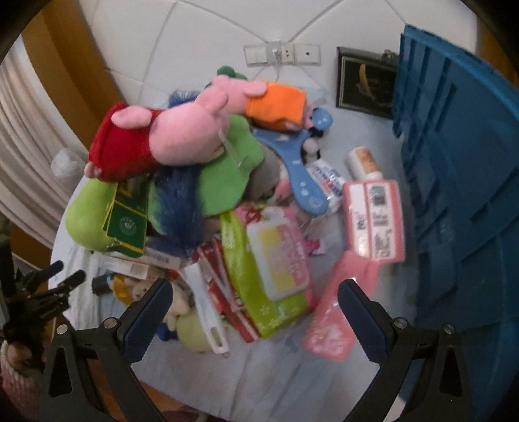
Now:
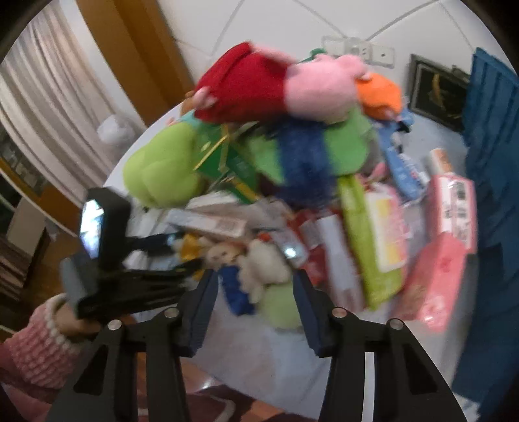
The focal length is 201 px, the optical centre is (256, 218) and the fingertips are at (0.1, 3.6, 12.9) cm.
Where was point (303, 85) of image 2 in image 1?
[160, 141]
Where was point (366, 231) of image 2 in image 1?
[244, 267]
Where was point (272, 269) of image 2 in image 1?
[175, 303]
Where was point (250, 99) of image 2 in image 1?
[125, 163]
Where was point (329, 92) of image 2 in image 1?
[186, 140]
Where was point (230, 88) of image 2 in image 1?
[107, 158]
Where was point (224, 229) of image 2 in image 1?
[136, 272]
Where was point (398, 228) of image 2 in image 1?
[294, 252]
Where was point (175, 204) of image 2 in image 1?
[105, 250]
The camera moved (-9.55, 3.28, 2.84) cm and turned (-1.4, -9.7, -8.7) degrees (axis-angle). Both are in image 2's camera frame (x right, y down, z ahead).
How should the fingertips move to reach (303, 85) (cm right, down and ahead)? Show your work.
Same point in image 1: (160, 141)
Lens distortion: too large to triangulate
Depth: about 16.2 cm
Right of the camera: about 4.6 cm
Down from the camera: about -13.0 cm
From the fingertips = (right, down, depth) - fingertips = (4.6, -13.0, 16.2) - (0.1, 3.6, 12.9) = (4.5, -16.6, 3.3) cm
If I closed now, would that point be between the fingertips? no
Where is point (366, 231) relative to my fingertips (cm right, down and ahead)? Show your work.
Same point in image 1: (244, 267)
Lens distortion: too large to triangulate
Depth: about 17.6 cm
Right of the camera: about 10.8 cm
Down from the camera: about 1.3 cm
From the fingertips = (right, down, depth) - fingertips = (10.8, 1.3, 17.6) - (0.1, 3.6, 12.9) = (10.7, -2.3, 4.7) cm
If I closed now, would that point be between the fingertips? no
